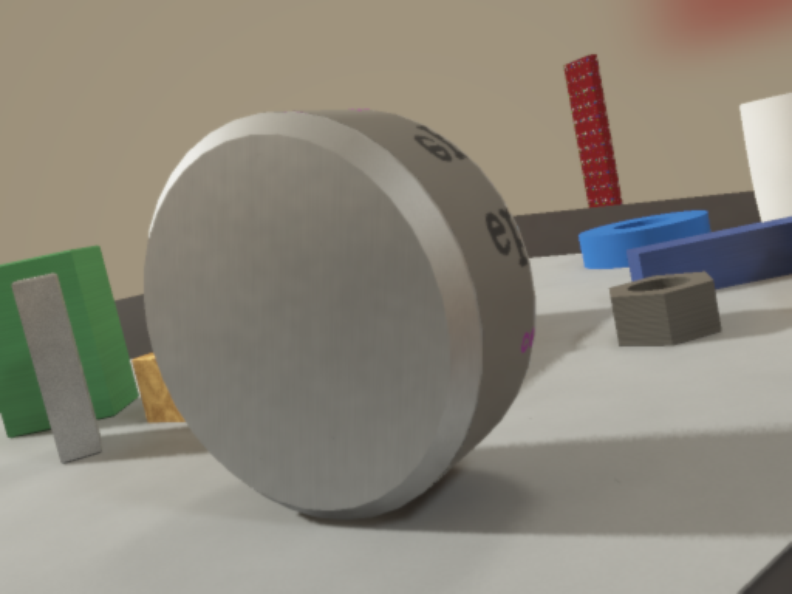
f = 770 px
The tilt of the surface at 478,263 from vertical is 8 deg.
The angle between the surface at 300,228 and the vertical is 0 deg.
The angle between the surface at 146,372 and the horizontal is 90 deg.
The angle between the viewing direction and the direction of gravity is 83 deg.
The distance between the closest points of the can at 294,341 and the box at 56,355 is 8cm.
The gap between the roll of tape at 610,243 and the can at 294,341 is 27cm.
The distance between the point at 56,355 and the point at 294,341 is 14cm.
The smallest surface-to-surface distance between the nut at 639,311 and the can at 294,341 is 9cm.
